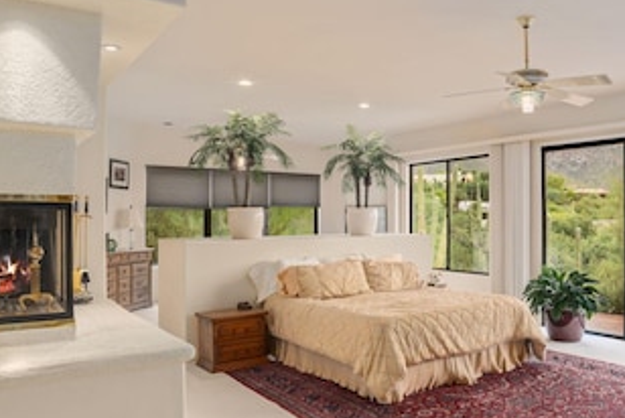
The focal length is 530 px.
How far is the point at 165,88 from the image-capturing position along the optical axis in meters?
5.95

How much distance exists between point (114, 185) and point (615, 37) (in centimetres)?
647

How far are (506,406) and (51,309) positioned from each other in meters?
2.87

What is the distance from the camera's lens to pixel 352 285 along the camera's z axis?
5.13 meters

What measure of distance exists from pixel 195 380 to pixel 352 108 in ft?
12.1

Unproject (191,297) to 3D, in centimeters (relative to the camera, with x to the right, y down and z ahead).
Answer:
(-111, 87, 527)

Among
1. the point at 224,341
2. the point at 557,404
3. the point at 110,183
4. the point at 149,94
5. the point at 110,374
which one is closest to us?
the point at 110,374

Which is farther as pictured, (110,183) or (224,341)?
(110,183)

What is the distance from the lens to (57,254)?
2.66 m

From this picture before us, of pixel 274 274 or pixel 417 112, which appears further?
pixel 417 112

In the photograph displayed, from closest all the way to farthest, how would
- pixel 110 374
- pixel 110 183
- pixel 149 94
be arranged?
pixel 110 374
pixel 149 94
pixel 110 183

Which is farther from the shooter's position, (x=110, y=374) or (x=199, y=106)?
(x=199, y=106)

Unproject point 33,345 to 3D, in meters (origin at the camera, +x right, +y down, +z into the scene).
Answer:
(-1.20, 0.61, 2.51)

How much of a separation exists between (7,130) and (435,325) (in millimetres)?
2946

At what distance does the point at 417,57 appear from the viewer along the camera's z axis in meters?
4.50

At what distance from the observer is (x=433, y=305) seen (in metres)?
4.39

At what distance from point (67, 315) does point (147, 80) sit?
3.50 metres

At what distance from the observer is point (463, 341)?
4.04 metres

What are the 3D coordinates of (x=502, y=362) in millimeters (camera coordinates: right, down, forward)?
(1684, 1348, 4366)

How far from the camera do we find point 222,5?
3.58m

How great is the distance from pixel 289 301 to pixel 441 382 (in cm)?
160

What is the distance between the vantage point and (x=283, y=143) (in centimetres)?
912

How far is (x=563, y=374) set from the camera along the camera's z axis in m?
4.18
